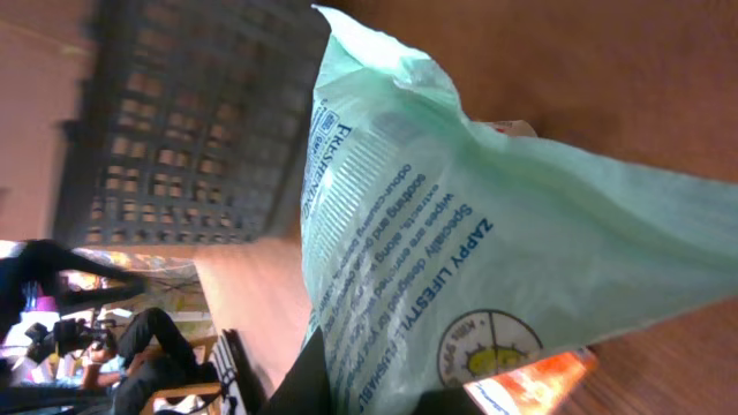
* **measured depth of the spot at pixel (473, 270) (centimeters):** 7
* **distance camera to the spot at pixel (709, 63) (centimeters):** 21
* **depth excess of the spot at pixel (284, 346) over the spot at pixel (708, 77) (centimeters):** 31
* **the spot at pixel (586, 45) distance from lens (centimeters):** 27
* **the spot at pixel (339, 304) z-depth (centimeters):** 7
